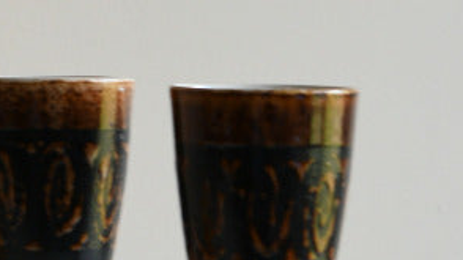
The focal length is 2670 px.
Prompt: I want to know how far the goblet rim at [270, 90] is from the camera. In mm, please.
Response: 952

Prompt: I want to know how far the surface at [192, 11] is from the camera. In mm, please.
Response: 1298

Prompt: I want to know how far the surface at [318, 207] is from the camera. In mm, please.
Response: 957

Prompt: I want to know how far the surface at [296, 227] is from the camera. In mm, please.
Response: 956

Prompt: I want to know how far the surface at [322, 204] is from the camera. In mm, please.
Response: 957

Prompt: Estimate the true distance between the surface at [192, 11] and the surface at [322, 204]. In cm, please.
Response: 35

